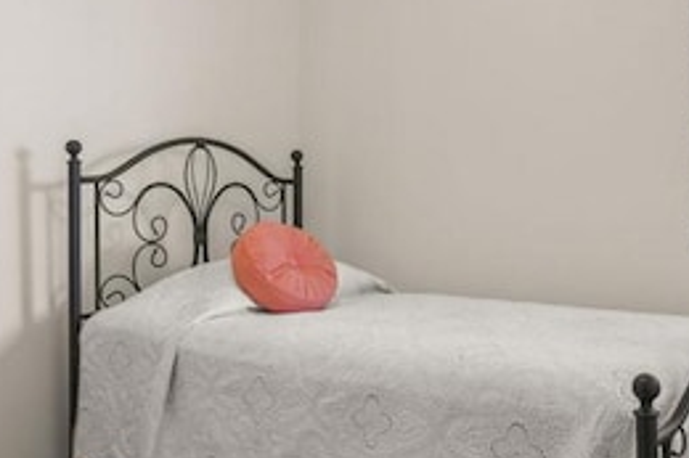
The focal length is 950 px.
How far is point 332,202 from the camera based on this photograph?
3.99 m

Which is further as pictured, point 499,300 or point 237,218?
point 237,218

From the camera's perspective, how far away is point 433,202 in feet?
11.8

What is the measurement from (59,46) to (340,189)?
1.25 metres

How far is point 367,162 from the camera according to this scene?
384 centimetres

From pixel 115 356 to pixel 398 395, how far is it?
114cm

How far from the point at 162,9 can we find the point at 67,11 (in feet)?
1.30

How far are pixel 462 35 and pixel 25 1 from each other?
1508 millimetres

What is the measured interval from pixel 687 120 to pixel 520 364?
1196mm

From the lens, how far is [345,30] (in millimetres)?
3896

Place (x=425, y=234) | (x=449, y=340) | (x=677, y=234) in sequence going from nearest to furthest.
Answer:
(x=449, y=340), (x=677, y=234), (x=425, y=234)

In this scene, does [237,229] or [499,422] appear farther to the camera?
[237,229]

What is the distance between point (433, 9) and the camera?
3554mm

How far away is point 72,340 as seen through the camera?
10.7ft

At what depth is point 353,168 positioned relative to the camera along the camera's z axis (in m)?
3.89

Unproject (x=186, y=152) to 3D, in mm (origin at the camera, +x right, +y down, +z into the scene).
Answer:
(-593, -298, 3680)

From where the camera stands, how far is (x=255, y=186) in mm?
3941

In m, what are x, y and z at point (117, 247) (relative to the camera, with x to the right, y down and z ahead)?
(-0.80, 0.06, 3.50)

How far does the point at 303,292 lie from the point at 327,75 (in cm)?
131

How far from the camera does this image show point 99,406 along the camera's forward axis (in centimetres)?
305

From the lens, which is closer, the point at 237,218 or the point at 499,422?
the point at 499,422

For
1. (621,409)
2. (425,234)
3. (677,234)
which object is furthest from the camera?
(425,234)

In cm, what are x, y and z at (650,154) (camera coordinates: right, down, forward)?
(98, -24, 293)
